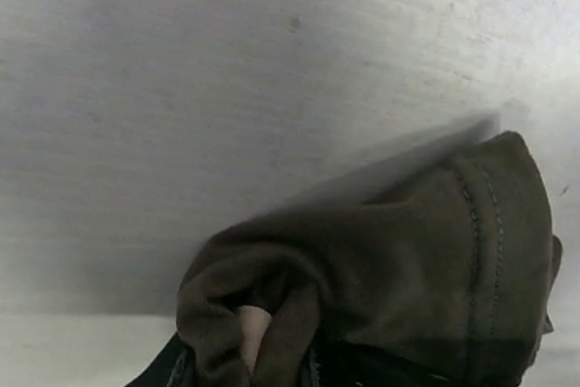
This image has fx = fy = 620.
Seen from the wrist camera, the dark cloth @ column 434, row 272 is offset from the fingertips by 4 cm to the right.
